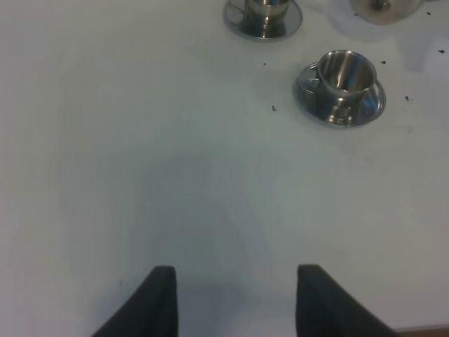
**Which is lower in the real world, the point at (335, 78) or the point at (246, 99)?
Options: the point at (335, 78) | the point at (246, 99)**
the point at (246, 99)

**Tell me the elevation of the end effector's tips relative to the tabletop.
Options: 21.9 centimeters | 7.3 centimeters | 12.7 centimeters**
21.9 centimeters

